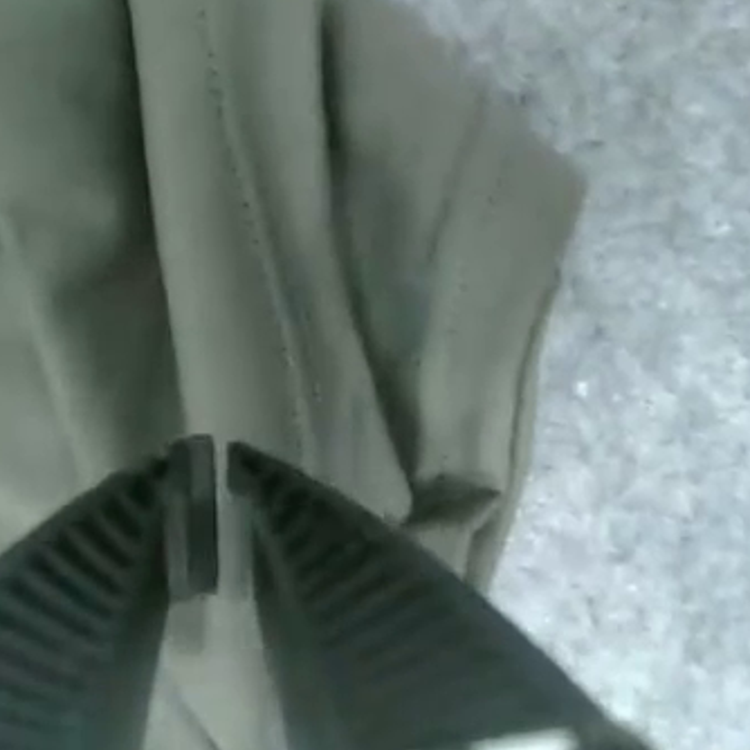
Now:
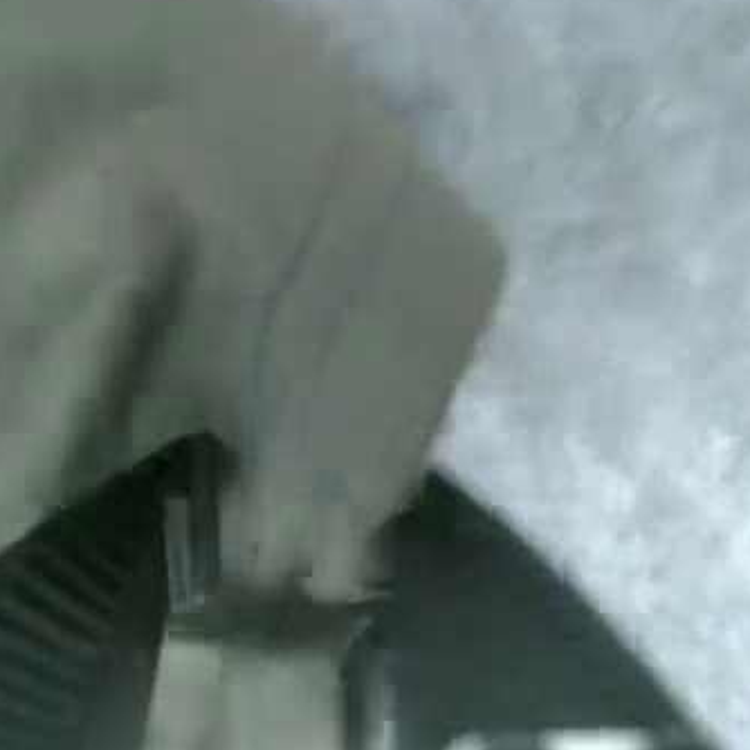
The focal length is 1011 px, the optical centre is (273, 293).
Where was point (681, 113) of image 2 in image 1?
[700, 110]
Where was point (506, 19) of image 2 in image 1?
[578, 42]
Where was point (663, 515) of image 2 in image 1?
[698, 425]
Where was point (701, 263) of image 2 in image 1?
[722, 218]
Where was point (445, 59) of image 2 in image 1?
[536, 69]
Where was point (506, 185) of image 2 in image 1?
[577, 158]
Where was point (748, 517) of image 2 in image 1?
out of view
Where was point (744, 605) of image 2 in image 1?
out of view
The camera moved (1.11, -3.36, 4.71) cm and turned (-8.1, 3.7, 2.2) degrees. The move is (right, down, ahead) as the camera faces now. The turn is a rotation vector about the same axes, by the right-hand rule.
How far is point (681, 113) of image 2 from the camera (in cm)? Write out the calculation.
Same point in image 1: (700, 110)
Lens distortion: small
Corrected for the turn = (700, 110) rotated by (8.1, -3.7, -2.2) degrees = (629, -51)
Disparity in y = -51 - 113 = -164 px
Pixels from centre = -51 - 293 = -344 px
Depth = (focal length * move down - pixels from centre * move ahead) / disparity = (1011 * (-3.36) - (-344) * 4.71) / (-164) = (-3396.96 - (-1620.24)) / (-164) = -1776.72 / (-164) = 10.8 cm
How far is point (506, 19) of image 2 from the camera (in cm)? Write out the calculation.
Same point in image 1: (578, 42)
Lens distortion: small
Corrected for the turn = (578, 42) rotated by (8.1, -3.7, -2.2) degrees = (508, -121)
Disparity in y = -121 - 19 = -140 px
Pixels from centre = -121 - 293 = -414 px
Depth = (focal length * move down - pixels from centre * move ahead) / disparity = (1011 * (-3.36) - (-414) * 4.71) / (-140) = (-3396.96 - (-1949.94)) / (-140) = -1447.02 / (-140) = 10.3 cm
